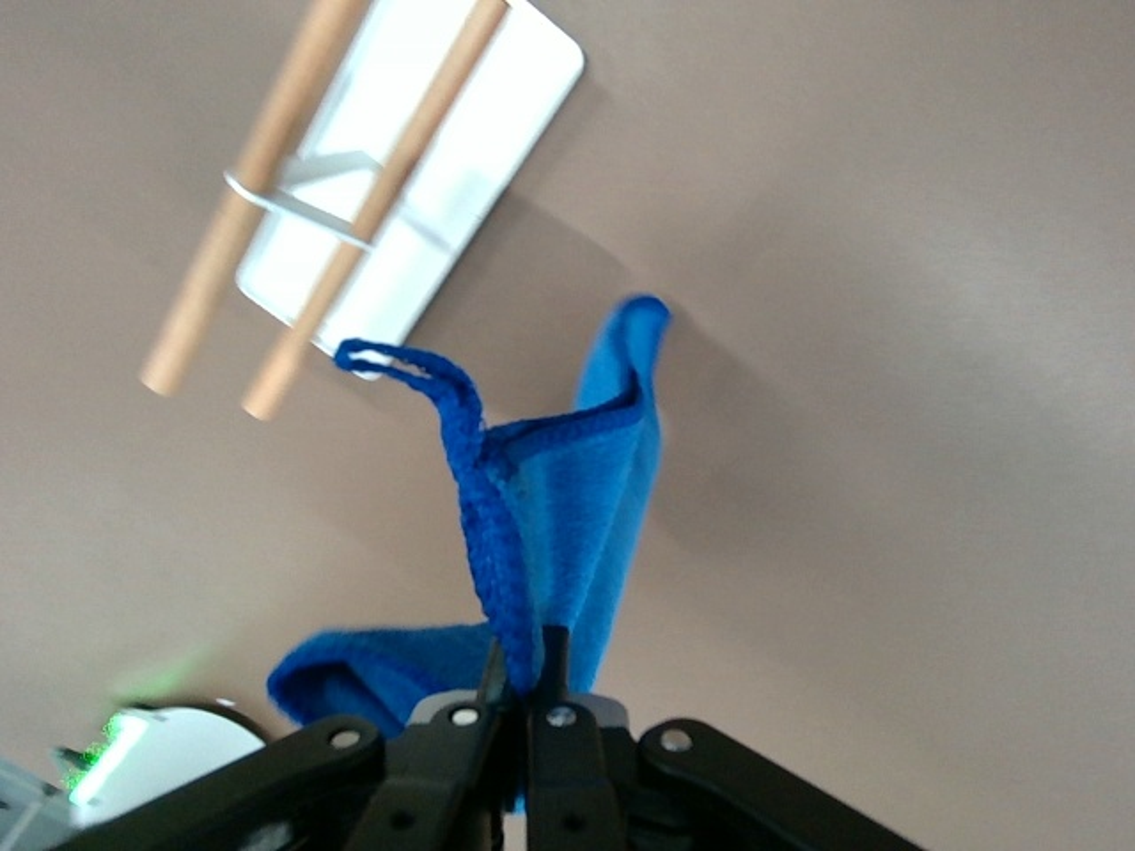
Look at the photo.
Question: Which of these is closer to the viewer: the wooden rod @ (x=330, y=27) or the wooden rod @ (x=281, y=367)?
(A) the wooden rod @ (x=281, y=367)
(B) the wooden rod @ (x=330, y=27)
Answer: B

